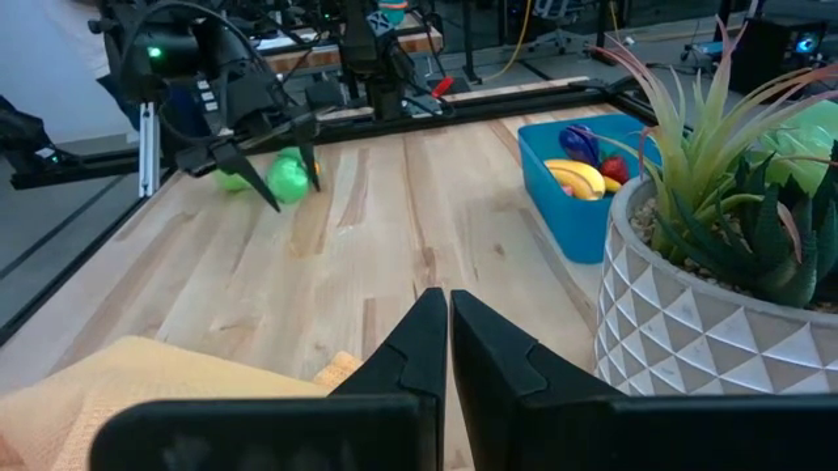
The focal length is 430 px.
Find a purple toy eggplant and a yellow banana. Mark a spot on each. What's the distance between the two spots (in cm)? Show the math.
Purple toy eggplant: at (580, 144), depth ≈ 46.3 cm
Yellow banana: at (574, 174), depth ≈ 44.5 cm
Offset across the image ≈ 3.8 cm
Depth offset = 46.3 - 44.5 = 1.8 cm
Distance = √(offset across the image² + depth offset²) = √(3.8² + 1.8²) = 4.2 cm
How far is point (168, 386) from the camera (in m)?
0.21
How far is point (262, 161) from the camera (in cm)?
68.6
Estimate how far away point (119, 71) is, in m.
0.39
